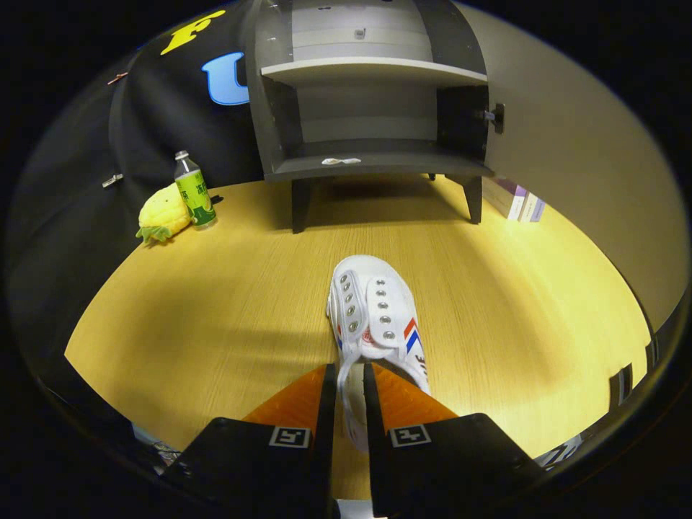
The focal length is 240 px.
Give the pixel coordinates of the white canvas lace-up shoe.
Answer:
[376,317]

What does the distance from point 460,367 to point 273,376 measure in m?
0.182

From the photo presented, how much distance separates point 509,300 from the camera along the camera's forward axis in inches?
9.43

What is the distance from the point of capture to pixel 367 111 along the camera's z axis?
473 mm

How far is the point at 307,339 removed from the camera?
9.01 inches

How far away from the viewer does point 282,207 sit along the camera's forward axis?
1.587 feet

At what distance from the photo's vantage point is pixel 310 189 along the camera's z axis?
37.9 centimetres

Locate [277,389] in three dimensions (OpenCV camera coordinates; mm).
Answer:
(-65, 139, 183)

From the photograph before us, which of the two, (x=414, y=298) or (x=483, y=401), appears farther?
(x=414, y=298)

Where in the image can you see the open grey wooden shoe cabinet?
(373,167)

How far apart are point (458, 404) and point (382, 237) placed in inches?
11.15

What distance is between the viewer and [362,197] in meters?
0.485

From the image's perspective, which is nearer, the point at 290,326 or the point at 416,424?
the point at 416,424

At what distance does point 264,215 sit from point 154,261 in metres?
0.272

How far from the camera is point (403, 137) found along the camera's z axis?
0.521 metres

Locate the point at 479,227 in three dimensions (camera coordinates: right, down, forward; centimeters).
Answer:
(23.7, -6.8, 37.0)

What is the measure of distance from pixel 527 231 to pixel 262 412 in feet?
1.642

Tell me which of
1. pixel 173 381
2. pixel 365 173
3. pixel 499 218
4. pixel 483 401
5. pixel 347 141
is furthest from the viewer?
pixel 347 141

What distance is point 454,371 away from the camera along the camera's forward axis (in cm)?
18.3
